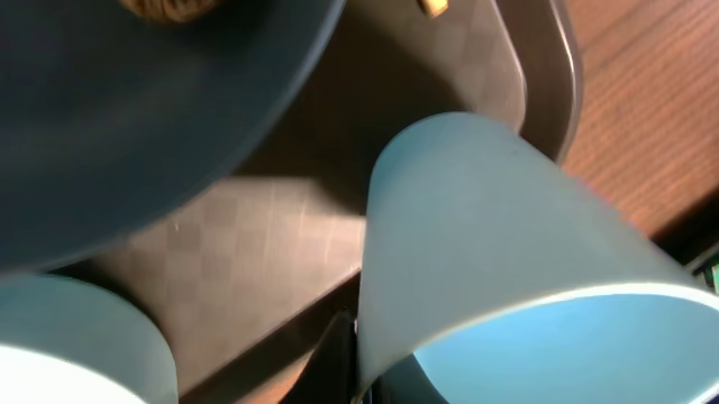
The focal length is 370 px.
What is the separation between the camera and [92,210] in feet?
0.30

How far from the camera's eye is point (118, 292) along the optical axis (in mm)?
142

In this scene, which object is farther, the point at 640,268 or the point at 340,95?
the point at 340,95

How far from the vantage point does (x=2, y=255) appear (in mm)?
83

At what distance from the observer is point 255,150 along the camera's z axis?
134 millimetres

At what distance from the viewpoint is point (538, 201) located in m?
0.07

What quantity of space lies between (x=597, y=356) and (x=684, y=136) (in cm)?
14.5

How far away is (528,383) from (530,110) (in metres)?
0.10

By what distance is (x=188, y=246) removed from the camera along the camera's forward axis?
14.1 centimetres

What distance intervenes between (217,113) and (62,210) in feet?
0.15

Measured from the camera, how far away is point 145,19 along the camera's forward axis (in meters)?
0.11

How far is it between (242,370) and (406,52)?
15.4cm

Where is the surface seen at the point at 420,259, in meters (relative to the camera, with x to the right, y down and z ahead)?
(0.012, 0.012, 0.074)

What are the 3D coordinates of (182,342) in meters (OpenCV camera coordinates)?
(-0.078, 0.061, 0.157)

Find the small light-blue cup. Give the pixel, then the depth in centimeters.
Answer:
(494, 247), 6.6 centimeters

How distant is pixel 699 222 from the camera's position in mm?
202

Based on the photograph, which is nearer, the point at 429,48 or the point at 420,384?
the point at 420,384

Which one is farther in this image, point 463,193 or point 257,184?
point 257,184
